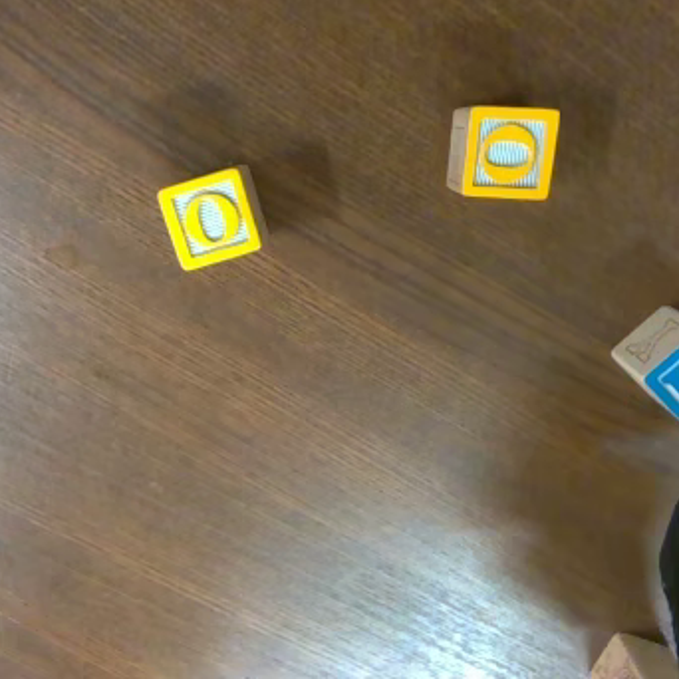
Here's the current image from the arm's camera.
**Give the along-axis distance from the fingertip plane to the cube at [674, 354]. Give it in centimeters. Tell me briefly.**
Roughly 13.8 centimetres.

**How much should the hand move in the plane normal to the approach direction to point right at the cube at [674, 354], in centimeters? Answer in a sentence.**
Go 13.7 centimetres right and 4.3 centimetres down.

